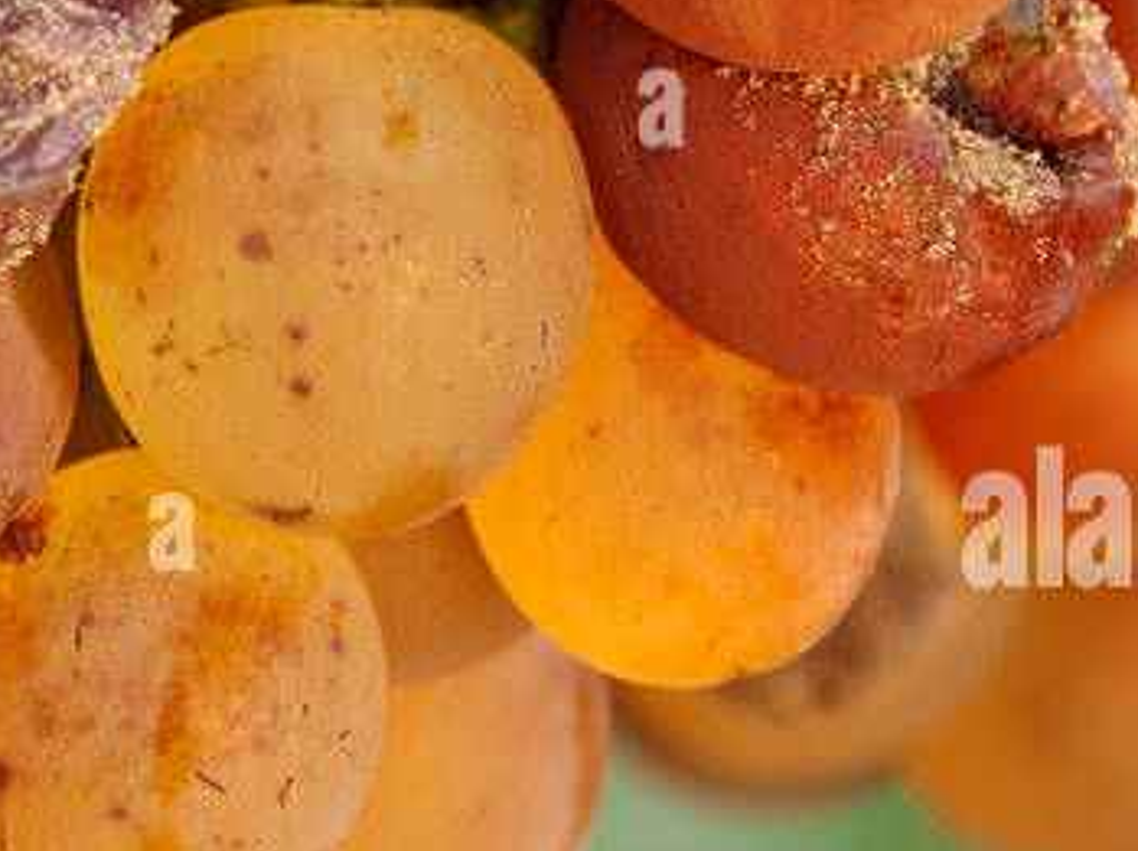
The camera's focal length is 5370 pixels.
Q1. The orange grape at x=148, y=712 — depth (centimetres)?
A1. 14.8 centimetres

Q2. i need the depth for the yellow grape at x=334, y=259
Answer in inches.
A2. 5.7 inches

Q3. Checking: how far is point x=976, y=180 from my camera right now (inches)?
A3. 5.8 inches

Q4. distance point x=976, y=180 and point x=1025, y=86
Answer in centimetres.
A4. 0.3 centimetres

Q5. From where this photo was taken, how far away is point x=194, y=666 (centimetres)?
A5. 14.9 centimetres

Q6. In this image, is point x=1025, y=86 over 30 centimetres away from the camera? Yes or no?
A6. no

